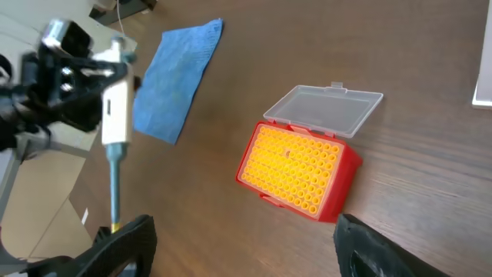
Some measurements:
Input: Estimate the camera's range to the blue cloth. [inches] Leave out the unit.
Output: 25.5
